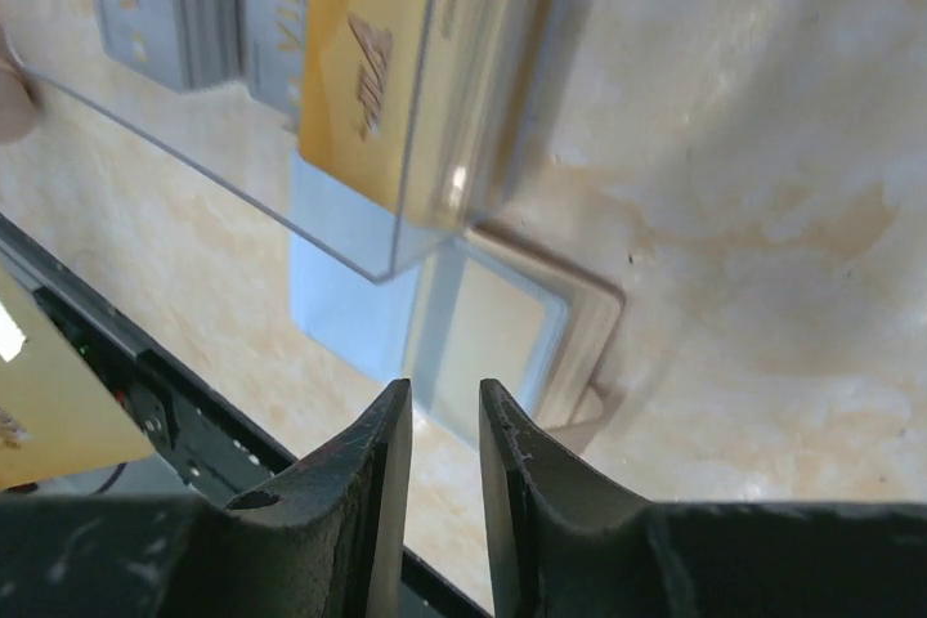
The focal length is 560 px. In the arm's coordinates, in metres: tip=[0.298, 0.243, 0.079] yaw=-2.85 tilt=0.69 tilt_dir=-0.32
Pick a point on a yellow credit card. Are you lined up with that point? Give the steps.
Yellow credit card: at (28, 424)
Going straight down, the gripper lands at: (544, 304)
Error right in the picture ≈ -0.073 m
Error up in the picture ≈ 0.002 m
Picture right, in the arm's axes = (cos(yaw), sin(yaw)) = (cos(-2.85), sin(-2.85)) = (-0.958, -0.287)
Picture up, in the arm's axes = (-sin(yaw), cos(yaw)) = (0.287, -0.958)
Move = error right · picture right + error up · picture up = -0.073 · (-0.958, -0.287) + 0.002 · (0.287, -0.958) = (0.071, 0.019) m
New position = tip + move = (0.298, 0.243) + (0.071, 0.019) = (0.369, 0.262) m
Distance to move = √(0.071² + 0.019²) = 0.073 m
Lined up (within 0.02 m)? 0.073 ≥ 0.02, so no
